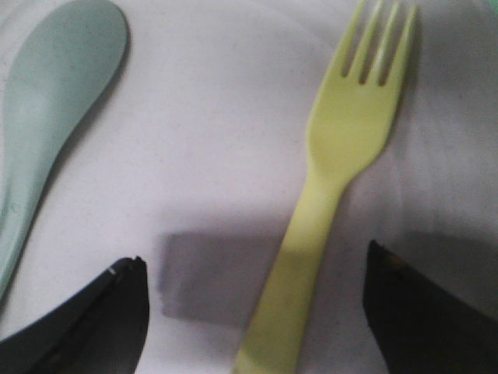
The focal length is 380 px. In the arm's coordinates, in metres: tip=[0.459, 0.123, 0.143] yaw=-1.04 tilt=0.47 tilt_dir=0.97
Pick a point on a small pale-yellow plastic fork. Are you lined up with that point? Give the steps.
Small pale-yellow plastic fork: at (353, 111)
Where the gripper would land: (265, 274)
Gap right in the image: about 0.031 m
Gap up in the image: about 0.053 m
Image right, in the arm's axes = (cos(yaw), sin(yaw)) = (cos(-1.04), sin(-1.04)) = (0.506, -0.862)
Image up, in the arm's axes = (-sin(yaw), cos(yaw)) = (0.862, 0.506)
Move = gap right * image right + gap up * image up = 0.031 * (0.506, -0.862) + 0.053 * (0.862, 0.506) = (0.061, 0.000) m
Target = tip + move = (0.459, 0.123) + (0.061, 0.000) = (0.520, 0.123) m
Distance to move = sqrt(0.061^2 + 0.000^2) = 0.061 m
Lined up (within 0.02 m)? 0.061 >= 0.02, so no
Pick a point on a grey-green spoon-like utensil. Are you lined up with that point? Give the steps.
Grey-green spoon-like utensil: at (70, 58)
Where the gripper would land: (265, 274)
Gap right in the image: about -0.063 m
Gap up in the image: about 0.076 m
Image right, in the arm's axes = (cos(yaw), sin(yaw)) = (cos(-1.04), sin(-1.04)) = (0.506, -0.862)
Image up, in the arm's axes = (-sin(yaw), cos(yaw)) = (0.862, 0.506)
Move = gap right * image right + gap up * image up = -0.063 * (0.506, -0.862) + 0.076 * (0.862, 0.506) = (0.034, 0.093) m
Target = tip + move = (0.459, 0.123) + (0.034, 0.093) = (0.493, 0.216) m
Distance to move = sqrt(0.034^2 + 0.093^2) = 0.099 m
Lined up (within 0.02 m)? 0.099 >= 0.02, so no
